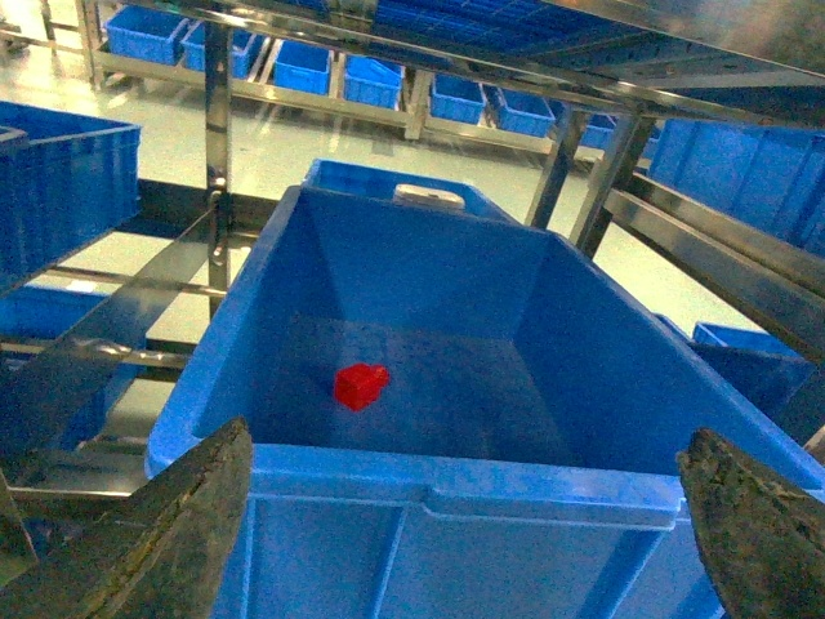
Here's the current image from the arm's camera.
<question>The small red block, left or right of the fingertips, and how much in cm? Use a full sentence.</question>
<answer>Lining my fingers up with the small red block takes a sideways move of 7.5 cm to the left.</answer>
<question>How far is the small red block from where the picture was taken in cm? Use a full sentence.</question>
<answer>The small red block appears at a camera distance of 52.2 cm.</answer>
